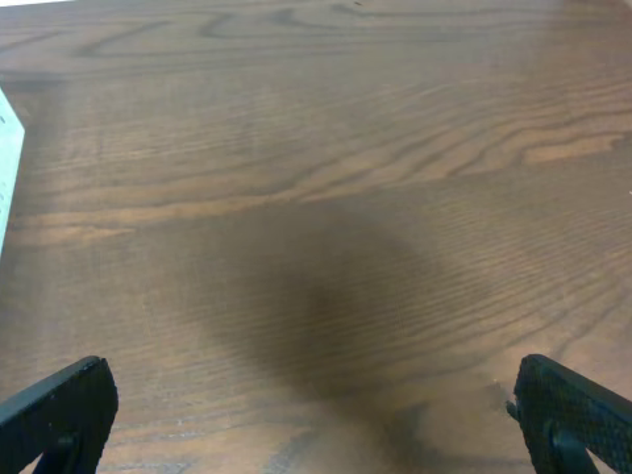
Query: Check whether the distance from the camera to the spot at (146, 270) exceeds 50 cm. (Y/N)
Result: N
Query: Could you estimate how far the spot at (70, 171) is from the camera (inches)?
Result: 14.8 in
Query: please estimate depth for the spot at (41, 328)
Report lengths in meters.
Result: 0.303 m
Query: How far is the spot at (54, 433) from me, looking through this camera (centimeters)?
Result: 7.5 cm
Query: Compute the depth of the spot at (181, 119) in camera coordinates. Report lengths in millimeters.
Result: 416 mm
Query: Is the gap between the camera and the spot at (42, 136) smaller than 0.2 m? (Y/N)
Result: N
